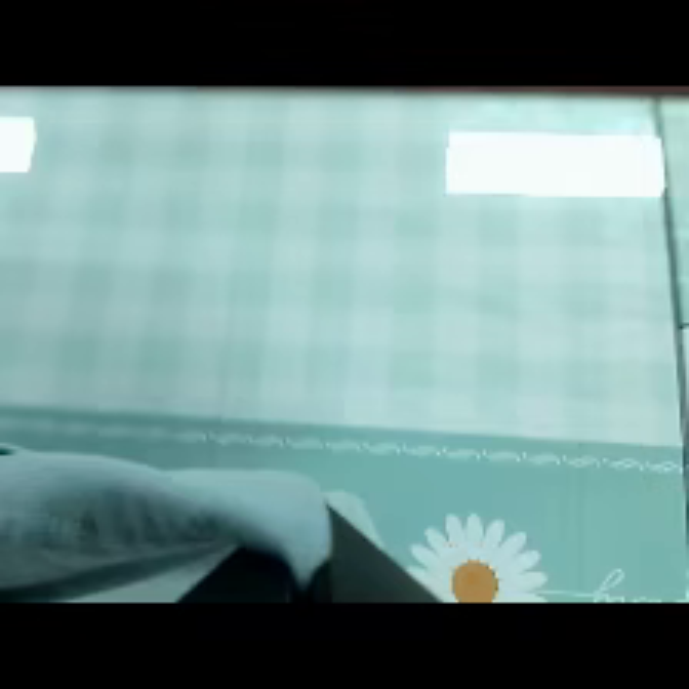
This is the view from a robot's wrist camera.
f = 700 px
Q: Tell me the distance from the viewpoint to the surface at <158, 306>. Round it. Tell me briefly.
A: Roughly 69 cm from the viewpoint.
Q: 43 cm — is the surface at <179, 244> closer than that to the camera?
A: No
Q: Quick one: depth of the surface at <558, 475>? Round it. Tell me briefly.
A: I'd estimate 62 cm.
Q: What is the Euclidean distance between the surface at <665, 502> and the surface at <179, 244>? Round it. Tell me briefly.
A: The distance is about 51 cm.
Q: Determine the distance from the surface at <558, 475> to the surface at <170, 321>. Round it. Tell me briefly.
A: Somewhere around 39 cm.
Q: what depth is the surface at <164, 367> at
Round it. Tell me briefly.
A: Roughly 67 cm from the viewpoint.
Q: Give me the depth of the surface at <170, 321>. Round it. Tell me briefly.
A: 68 cm from the camera.
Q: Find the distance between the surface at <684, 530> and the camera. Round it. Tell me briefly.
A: Approximately 61 cm.
